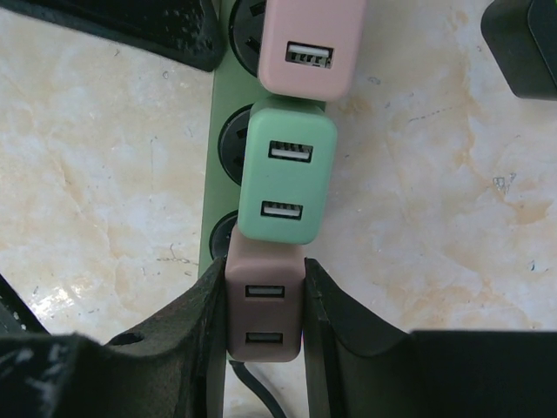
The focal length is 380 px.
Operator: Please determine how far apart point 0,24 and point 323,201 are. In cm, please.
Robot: 16.2 centimetres.
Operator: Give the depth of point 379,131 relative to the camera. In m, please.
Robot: 0.183 metres.
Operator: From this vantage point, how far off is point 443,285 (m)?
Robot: 0.215 metres.
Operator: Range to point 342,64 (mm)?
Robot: 100 millimetres.
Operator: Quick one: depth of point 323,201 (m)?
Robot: 0.113 metres.
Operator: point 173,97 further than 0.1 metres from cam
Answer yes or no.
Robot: Yes.
